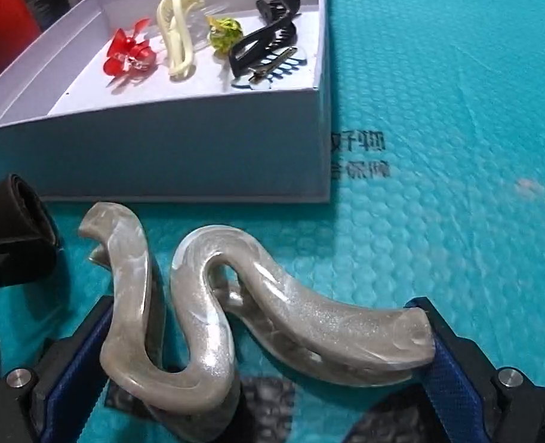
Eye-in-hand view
Distance between pixel column 139, row 347 and pixel column 533, row 163 please
Give it in mm. Just the number.
=> 189
Which is farther from the spot the photo was taken from, pixel column 330, row 348 or pixel column 113, row 54?
=> pixel column 113, row 54
pixel column 139, row 347 or pixel column 70, row 231 nearer to camera
=> pixel column 139, row 347
Quick one: depth of pixel column 134, row 268, in mm? Just the number.
=> 106
What's the z-distance of pixel column 27, row 293 from the camera, in mm? Just the number.
=> 151
